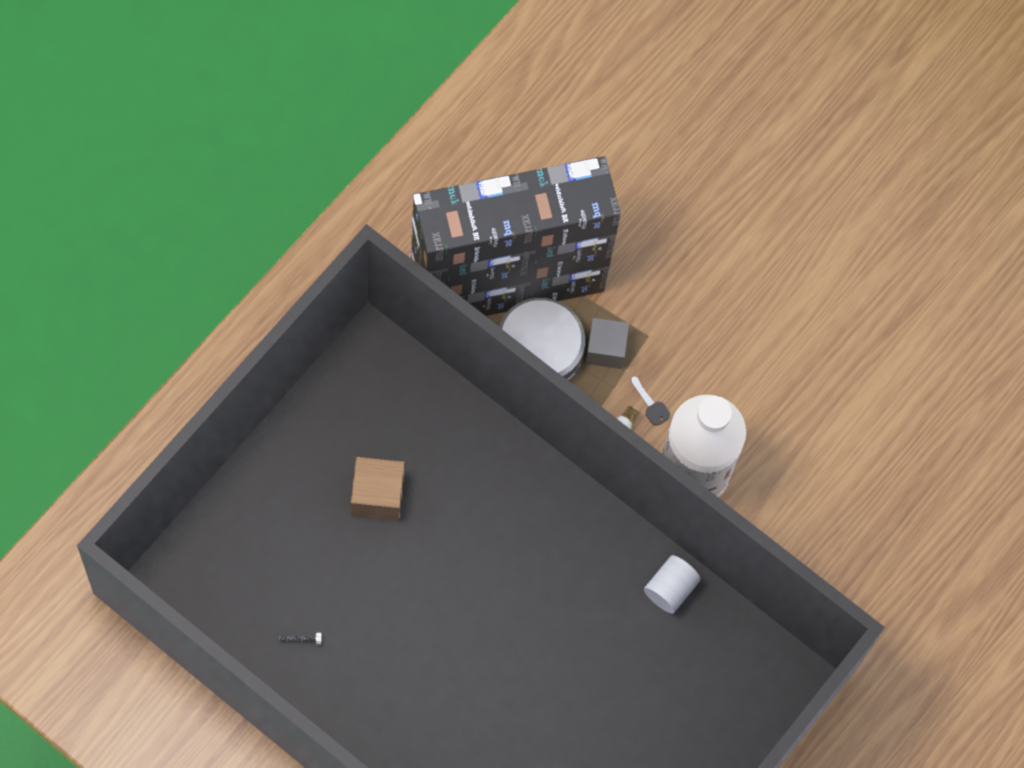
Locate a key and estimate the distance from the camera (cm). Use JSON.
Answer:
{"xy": [652, 407], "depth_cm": 288.6}

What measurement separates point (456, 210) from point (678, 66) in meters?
0.393

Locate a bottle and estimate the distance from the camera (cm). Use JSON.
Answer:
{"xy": [706, 440], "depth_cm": 272.2}

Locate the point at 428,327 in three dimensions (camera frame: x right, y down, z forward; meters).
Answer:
(-0.079, -0.054, 2.838)

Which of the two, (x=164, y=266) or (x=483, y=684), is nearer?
(x=483, y=684)

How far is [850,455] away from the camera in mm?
2883

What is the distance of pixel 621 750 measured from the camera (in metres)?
2.777

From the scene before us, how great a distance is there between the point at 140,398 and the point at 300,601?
3.075 ft

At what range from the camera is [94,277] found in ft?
12.263

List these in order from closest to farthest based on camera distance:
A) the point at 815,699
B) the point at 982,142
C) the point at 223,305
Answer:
the point at 815,699, the point at 982,142, the point at 223,305

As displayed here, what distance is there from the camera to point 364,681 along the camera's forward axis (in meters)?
2.787

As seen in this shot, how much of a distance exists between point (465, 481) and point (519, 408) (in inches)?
3.44

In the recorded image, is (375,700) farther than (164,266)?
No

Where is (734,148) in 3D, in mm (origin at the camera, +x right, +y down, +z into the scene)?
(222, -235, 2981)

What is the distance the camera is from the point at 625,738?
9.124 feet

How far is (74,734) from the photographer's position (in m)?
2.762

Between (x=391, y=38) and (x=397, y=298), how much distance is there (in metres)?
1.093

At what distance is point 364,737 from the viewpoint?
109.06 inches

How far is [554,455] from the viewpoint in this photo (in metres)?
2.867
